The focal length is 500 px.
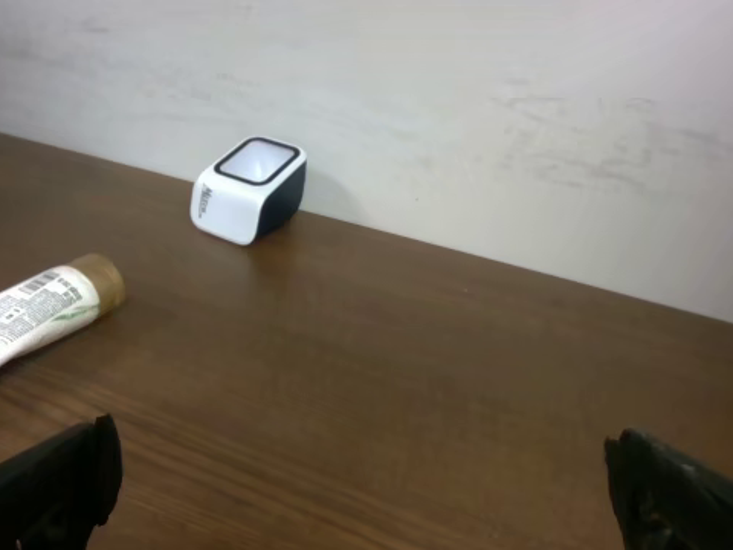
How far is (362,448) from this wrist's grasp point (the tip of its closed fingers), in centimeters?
24.5

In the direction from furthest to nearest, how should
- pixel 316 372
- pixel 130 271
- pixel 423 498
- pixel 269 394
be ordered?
pixel 130 271, pixel 316 372, pixel 269 394, pixel 423 498

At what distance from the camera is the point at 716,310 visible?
0.594 metres

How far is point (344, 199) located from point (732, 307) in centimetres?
48.2

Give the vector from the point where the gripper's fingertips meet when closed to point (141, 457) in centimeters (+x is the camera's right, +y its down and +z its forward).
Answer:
(-13.1, 7.4, 19.4)

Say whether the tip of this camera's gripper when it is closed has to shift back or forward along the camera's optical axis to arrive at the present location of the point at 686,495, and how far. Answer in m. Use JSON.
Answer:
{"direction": "back", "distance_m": 0.021}

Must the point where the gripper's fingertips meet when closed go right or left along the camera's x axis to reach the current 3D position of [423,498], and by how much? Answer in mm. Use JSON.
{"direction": "right", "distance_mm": 37}

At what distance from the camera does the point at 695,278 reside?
1.918ft

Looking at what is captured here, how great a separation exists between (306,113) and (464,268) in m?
0.271

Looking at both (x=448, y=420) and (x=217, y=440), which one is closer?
(x=217, y=440)

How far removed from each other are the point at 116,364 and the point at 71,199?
317 millimetres

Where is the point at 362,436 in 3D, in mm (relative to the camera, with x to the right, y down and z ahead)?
(-3, 109, 336)

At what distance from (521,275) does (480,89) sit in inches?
8.74

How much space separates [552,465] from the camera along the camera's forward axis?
34.4 centimetres

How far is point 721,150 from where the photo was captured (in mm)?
520

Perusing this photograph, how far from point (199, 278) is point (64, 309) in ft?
0.457

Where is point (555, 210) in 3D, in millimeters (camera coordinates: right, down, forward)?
(222, -77, 589)

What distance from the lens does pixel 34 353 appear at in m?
0.346

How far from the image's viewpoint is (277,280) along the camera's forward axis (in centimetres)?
49.3

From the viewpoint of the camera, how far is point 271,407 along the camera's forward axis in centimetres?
34.3

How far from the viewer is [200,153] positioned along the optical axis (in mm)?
669

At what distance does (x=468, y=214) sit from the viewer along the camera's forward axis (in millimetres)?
618

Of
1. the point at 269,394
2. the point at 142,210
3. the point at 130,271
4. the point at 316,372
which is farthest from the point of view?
the point at 142,210

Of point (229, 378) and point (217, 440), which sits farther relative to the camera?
point (229, 378)

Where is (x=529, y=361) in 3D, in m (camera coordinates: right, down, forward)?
(0.146, 0.078, 0.450)

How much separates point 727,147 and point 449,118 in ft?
0.943

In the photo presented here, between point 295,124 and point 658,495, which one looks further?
point 295,124
